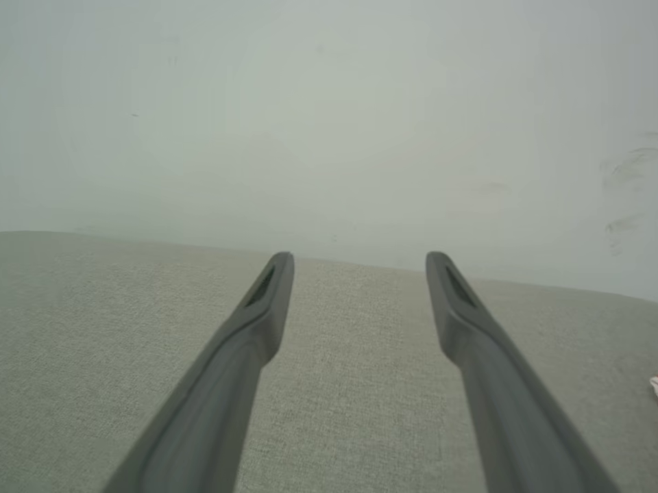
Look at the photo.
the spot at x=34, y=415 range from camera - 25.0 centimeters
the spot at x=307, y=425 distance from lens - 23.6 centimeters
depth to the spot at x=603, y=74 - 41.7 centimeters
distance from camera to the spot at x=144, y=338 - 31.7 centimeters
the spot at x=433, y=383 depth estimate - 26.2 centimeters
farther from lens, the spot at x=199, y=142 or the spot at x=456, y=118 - the spot at x=199, y=142
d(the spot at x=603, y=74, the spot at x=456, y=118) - 20.3 centimeters
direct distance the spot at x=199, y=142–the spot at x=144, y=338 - 41.9 centimeters
